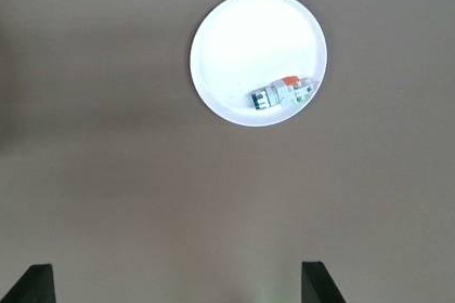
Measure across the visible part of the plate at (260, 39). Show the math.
Actual span ≈ 18.7 cm
Opposite edges: (190, 58), (326, 58)
Span in the image = 326 − 190 = 136 px
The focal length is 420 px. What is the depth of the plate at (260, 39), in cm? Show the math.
Depth = focal length × actual span / span in the image = 420 × 18.7 / 136 = 57.8 cm
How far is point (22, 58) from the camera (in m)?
0.57
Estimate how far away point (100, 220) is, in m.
0.66
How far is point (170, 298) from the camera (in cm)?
71.4
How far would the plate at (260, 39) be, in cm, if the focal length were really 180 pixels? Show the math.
Depth = focal length × actual span / span in the image = 180 × 18.7 / 136 = 24.8 cm
